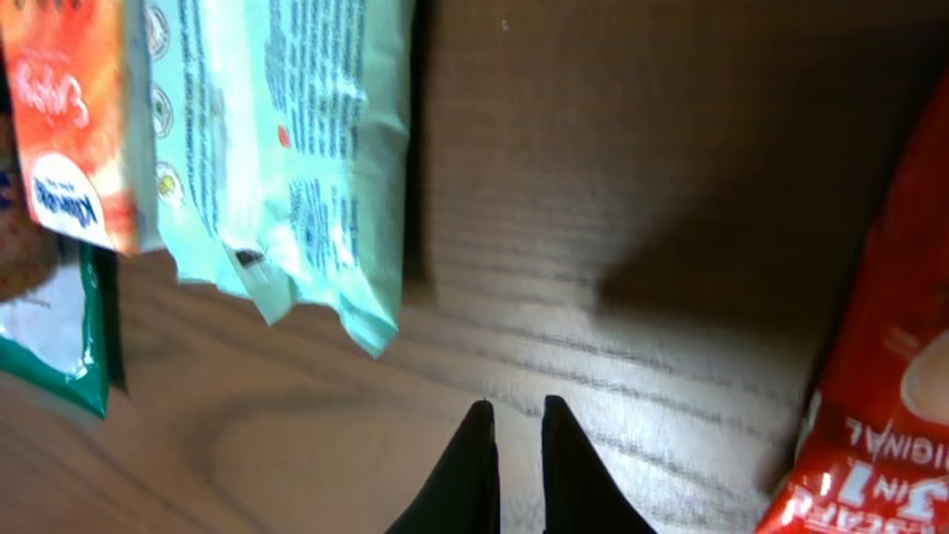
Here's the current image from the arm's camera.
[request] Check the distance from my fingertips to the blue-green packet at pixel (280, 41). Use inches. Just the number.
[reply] 3.9
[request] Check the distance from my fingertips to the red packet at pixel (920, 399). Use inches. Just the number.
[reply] 2.8
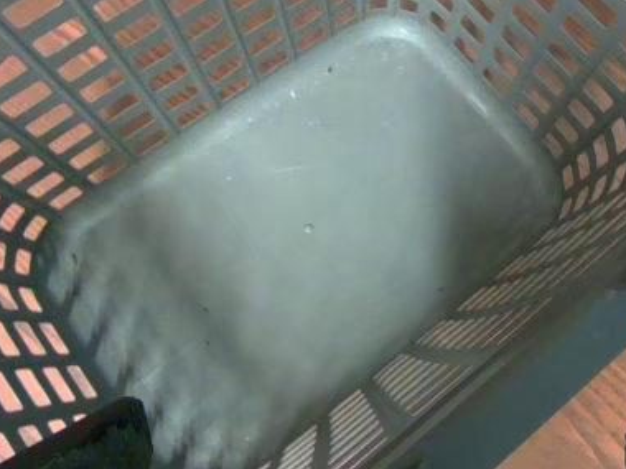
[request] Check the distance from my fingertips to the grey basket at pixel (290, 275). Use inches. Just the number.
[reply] 12.1
